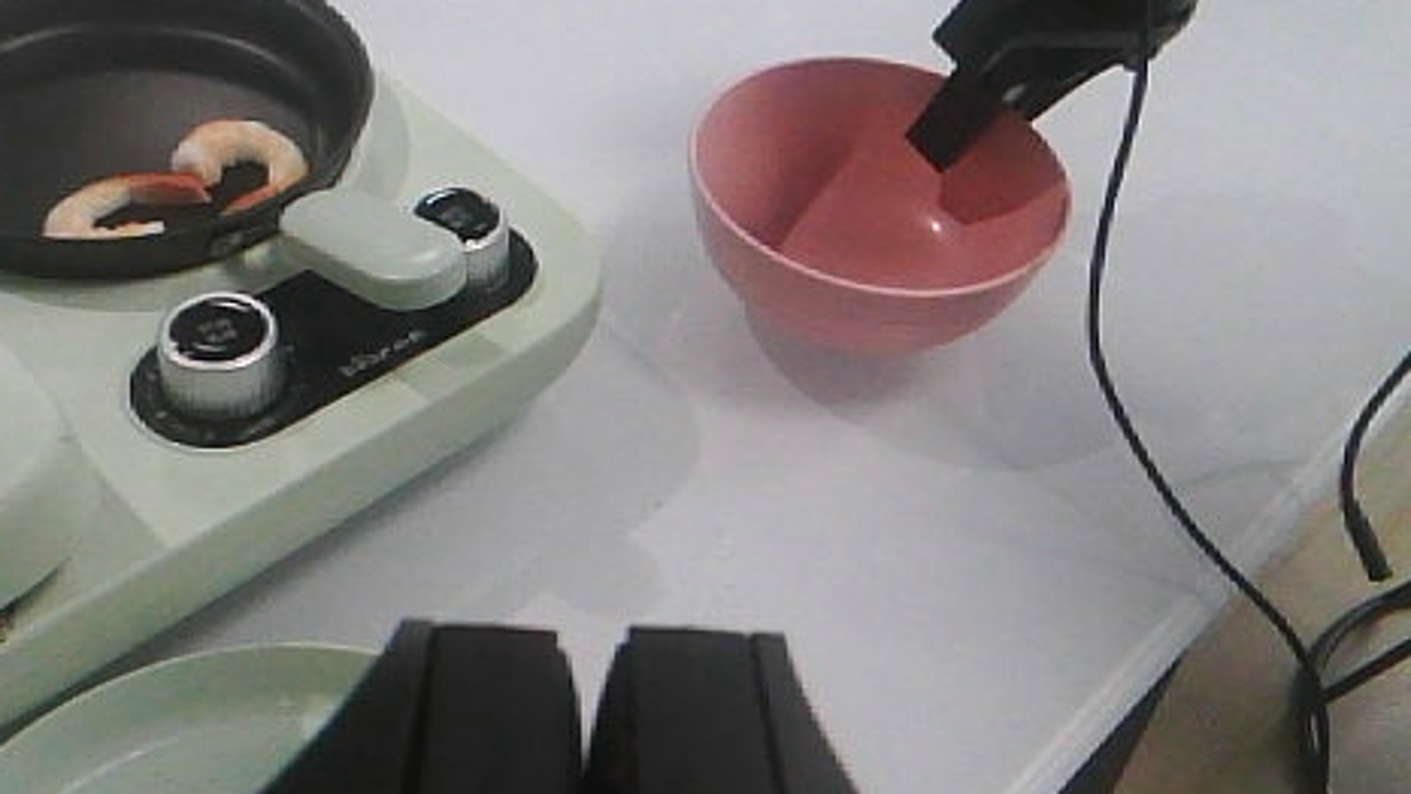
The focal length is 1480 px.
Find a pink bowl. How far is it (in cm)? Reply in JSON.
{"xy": [776, 137], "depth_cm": 58.5}
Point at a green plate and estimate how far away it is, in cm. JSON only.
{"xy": [116, 783], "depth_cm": 39.1}
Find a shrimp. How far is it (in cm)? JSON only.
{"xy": [222, 143], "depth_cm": 49.3}
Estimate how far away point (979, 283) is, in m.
0.485
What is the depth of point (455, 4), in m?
0.686
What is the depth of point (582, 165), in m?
0.609
